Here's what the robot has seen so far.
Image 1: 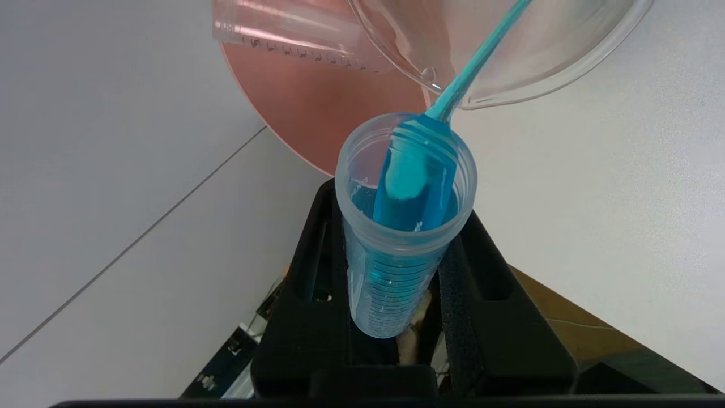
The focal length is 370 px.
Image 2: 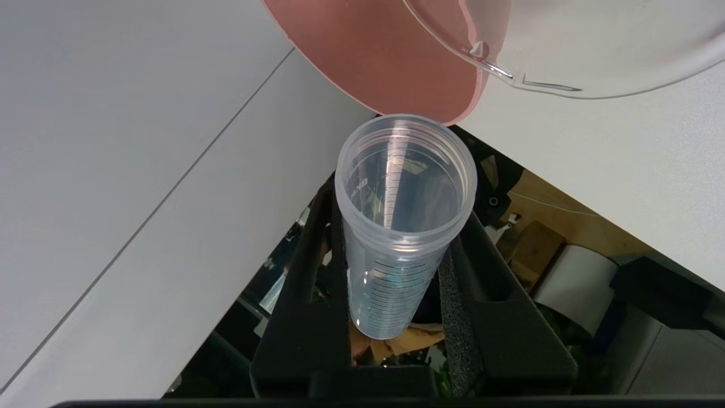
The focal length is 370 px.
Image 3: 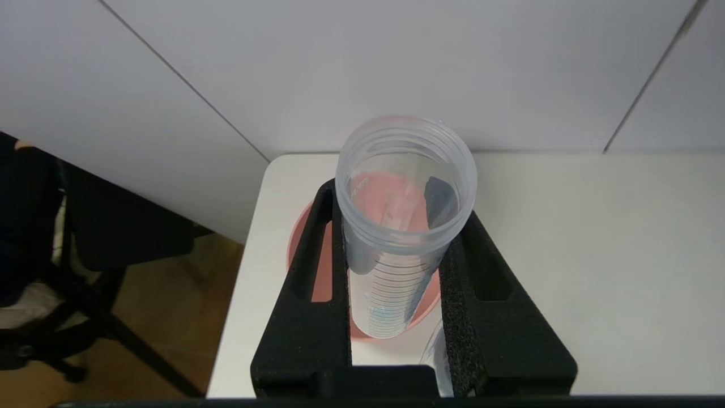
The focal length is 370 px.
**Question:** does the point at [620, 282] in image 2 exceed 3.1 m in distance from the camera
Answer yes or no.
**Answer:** no

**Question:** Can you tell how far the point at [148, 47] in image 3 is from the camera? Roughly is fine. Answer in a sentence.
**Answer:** I'd estimate 0.31 m.

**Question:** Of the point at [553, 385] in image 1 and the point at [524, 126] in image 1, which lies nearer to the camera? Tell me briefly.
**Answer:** Should be the point at [553, 385] in image 1.

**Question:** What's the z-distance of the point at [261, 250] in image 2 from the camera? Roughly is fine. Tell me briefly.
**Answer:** Maybe 0.67 m.

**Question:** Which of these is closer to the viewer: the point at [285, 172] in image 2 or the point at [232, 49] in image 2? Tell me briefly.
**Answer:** Closer: the point at [232, 49] in image 2

